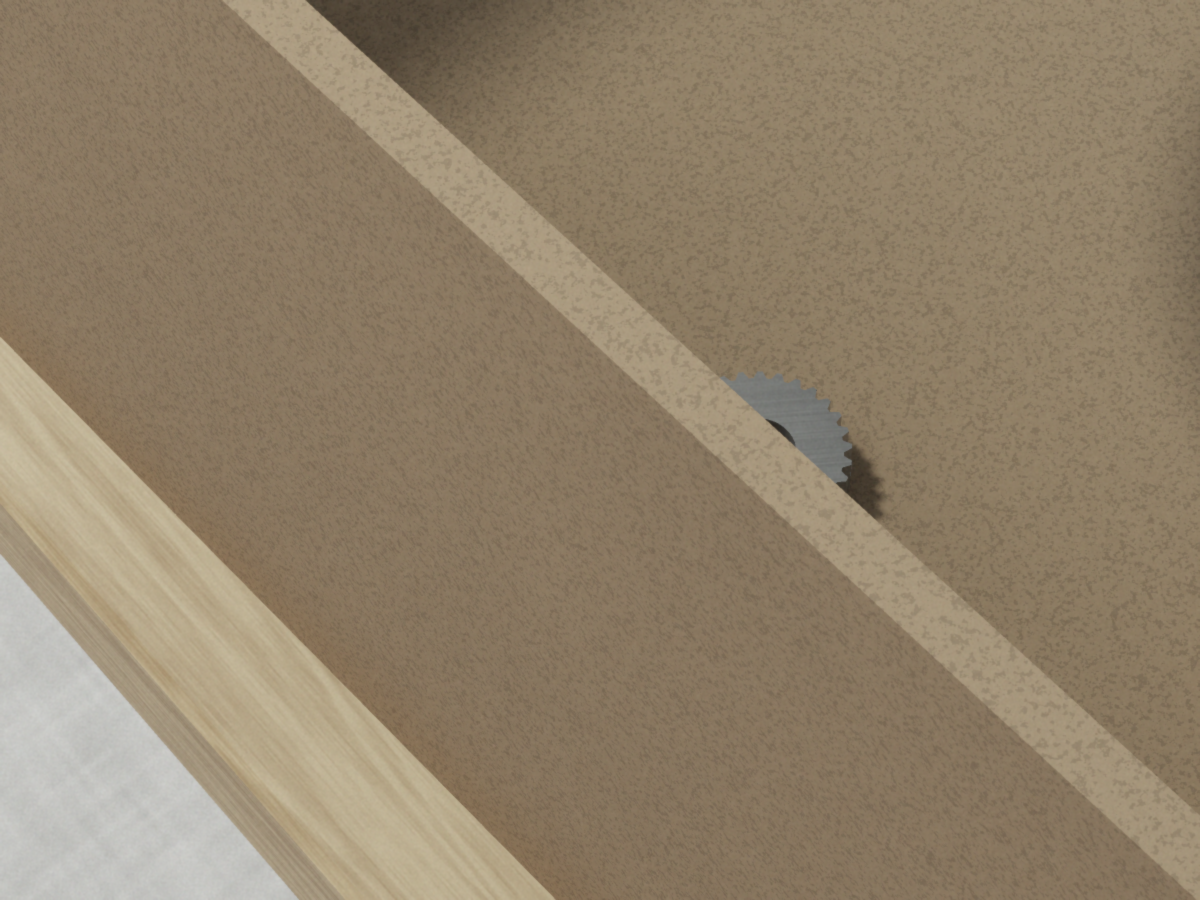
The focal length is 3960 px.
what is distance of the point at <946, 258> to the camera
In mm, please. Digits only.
664
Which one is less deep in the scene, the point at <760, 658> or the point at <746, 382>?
point at <760, 658>
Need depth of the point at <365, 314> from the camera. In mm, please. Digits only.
512
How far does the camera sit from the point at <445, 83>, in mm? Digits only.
685
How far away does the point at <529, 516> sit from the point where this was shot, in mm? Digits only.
510
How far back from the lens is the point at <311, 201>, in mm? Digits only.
502
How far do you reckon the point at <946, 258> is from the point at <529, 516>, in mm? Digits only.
173
